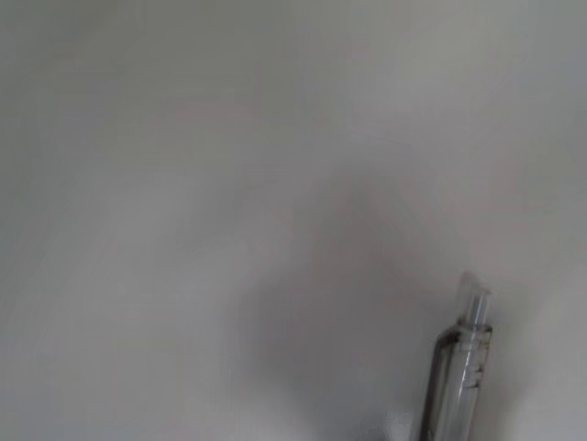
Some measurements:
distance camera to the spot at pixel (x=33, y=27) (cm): 19.7
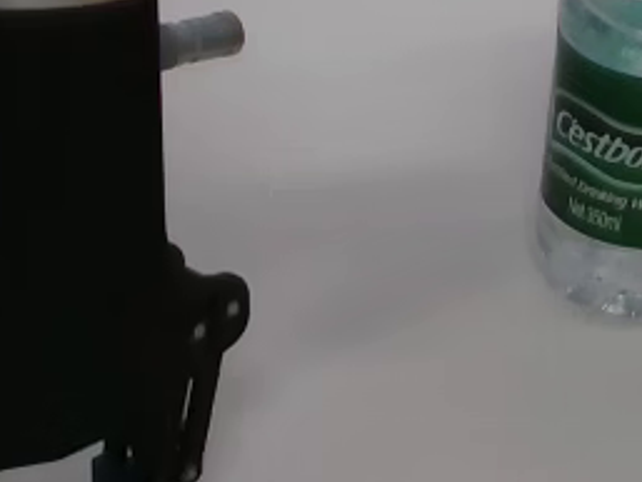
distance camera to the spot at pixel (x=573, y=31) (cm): 40.6
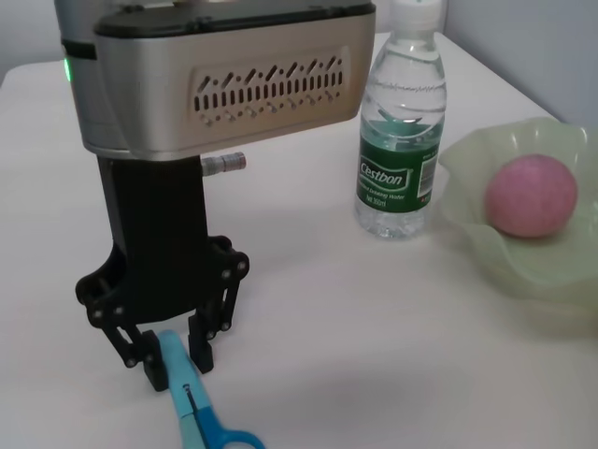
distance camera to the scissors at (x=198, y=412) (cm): 31.6
